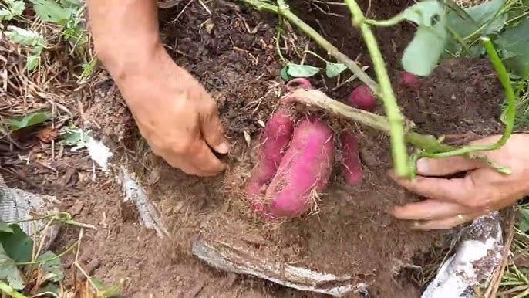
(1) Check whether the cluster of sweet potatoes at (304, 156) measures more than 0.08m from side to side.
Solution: yes
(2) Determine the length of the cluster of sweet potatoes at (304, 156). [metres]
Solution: 0.23m
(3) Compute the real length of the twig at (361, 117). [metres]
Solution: 0.17m
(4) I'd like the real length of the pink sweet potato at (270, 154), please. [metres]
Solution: 0.12m
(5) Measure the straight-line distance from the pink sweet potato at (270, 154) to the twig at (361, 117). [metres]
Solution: 0.16m
